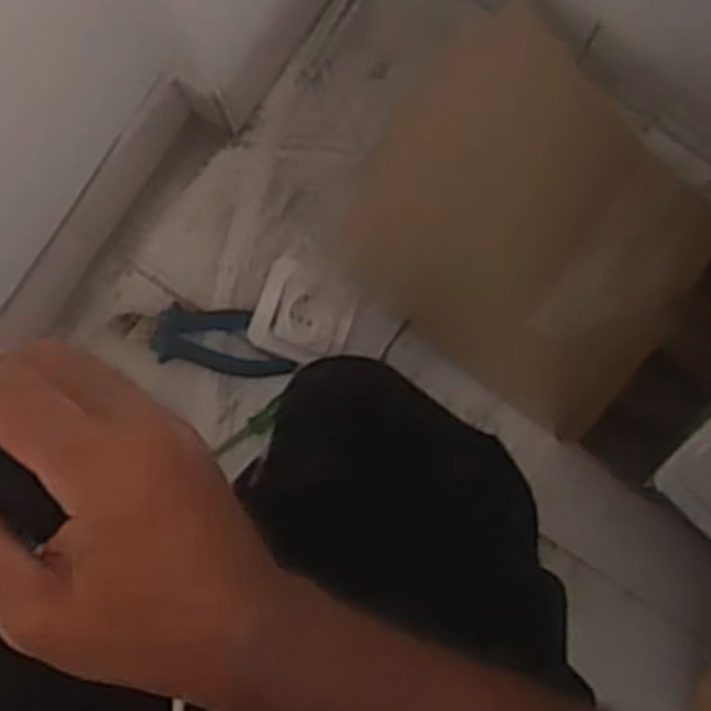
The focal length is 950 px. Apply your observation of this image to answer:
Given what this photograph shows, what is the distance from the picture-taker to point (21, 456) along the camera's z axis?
0.294 metres

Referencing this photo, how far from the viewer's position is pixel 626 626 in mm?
794

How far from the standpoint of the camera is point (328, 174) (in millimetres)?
827

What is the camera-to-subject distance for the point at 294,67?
2.776 ft

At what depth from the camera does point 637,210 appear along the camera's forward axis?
810 millimetres

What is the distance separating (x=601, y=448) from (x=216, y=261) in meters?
0.365

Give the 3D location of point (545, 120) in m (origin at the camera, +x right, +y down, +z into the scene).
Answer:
(0.165, -0.203, 0.826)

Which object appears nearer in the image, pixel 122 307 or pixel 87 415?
pixel 87 415

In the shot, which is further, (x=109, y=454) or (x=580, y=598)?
(x=580, y=598)

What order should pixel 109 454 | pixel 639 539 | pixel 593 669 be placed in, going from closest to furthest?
1. pixel 109 454
2. pixel 639 539
3. pixel 593 669

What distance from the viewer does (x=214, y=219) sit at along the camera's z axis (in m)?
0.842

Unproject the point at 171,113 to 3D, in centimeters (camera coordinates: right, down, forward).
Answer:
(-14.9, -19.8, 80.8)

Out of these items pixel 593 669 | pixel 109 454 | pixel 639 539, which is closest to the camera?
pixel 109 454

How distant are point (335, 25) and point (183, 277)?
0.256m

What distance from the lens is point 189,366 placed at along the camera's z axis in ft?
2.706

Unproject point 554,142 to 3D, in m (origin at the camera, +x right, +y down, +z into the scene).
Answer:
(0.172, -0.185, 0.824)

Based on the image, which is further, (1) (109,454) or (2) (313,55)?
(2) (313,55)

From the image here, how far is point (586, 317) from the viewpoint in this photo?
80.1 cm

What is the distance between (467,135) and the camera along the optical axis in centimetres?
86.4

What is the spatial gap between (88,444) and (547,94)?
63.1 cm

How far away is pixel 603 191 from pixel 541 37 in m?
0.139

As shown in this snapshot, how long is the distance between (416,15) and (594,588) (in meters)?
0.530

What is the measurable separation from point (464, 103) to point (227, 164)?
0.217m
